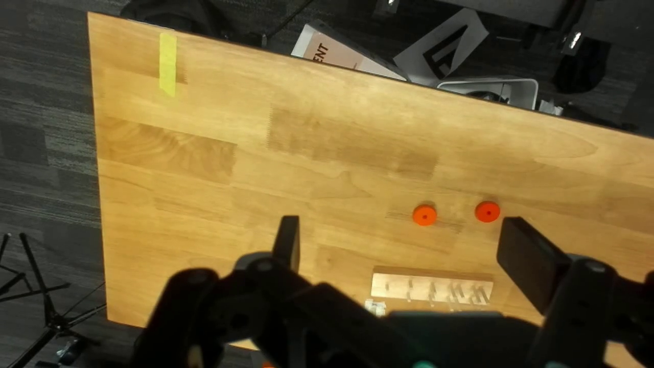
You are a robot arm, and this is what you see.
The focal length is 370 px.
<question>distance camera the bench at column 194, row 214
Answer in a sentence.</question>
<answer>It's 26 inches away.</answer>
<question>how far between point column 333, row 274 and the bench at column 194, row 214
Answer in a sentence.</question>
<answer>They're about 11 inches apart.</answer>
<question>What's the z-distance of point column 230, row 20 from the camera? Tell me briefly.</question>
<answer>About 49 inches from the camera.</answer>
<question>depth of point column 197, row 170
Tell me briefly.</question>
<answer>Depth: 25 inches.</answer>
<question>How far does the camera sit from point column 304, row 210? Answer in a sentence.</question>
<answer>I'd estimate 26 inches.</answer>
